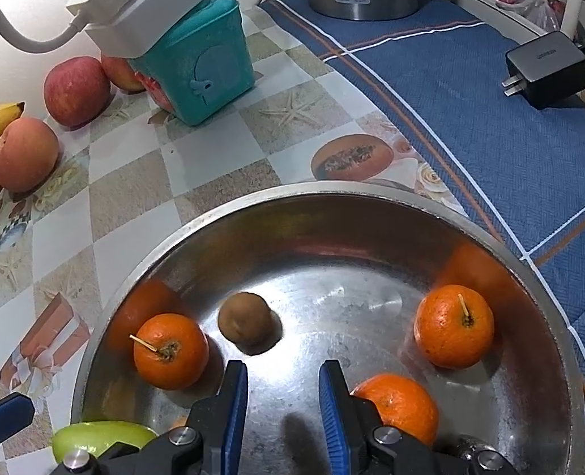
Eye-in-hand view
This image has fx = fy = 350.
camera proximity the steel bowl seen at (559,346) vs point (342,315): steel bowl seen at (559,346)
depth margin point (41,93) over point (60,390) (centimetres): 14
lens-to-small brown fruit seen at (246,321) distance (centimetres): 15
